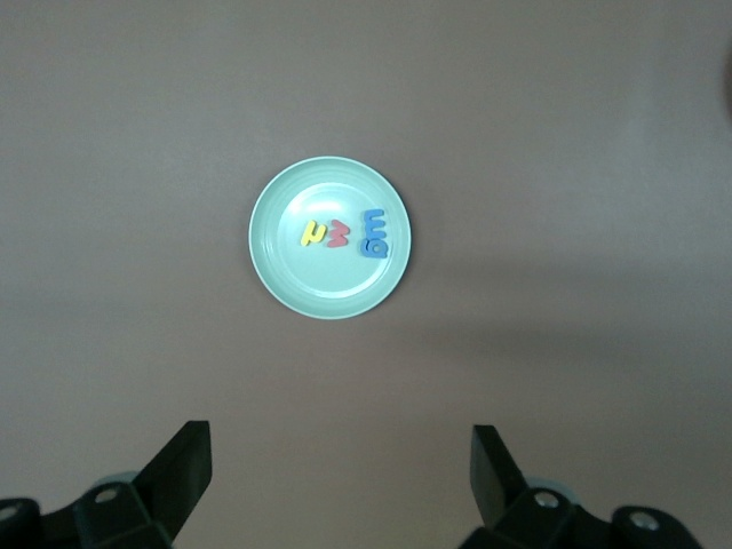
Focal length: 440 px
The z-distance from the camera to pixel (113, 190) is 22.5 in.
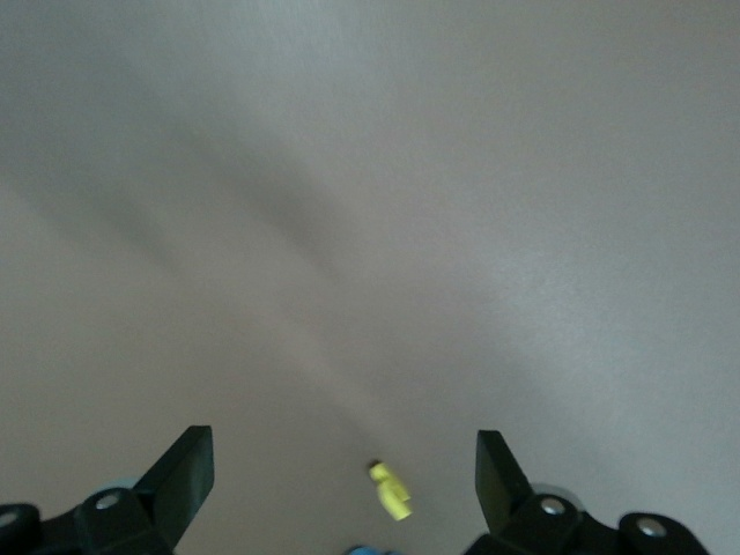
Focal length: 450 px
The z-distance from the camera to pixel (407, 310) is 11.2 in.
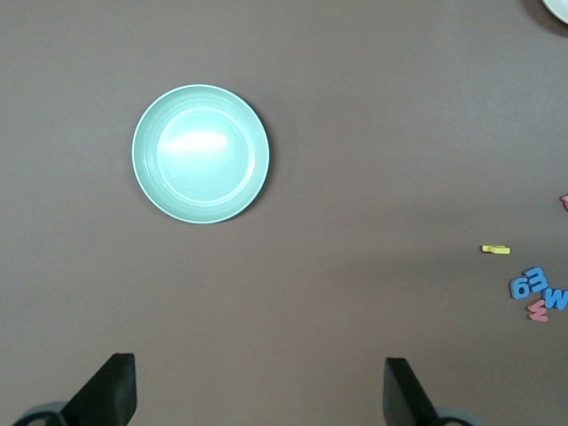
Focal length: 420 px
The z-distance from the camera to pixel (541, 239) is 25.2 in.
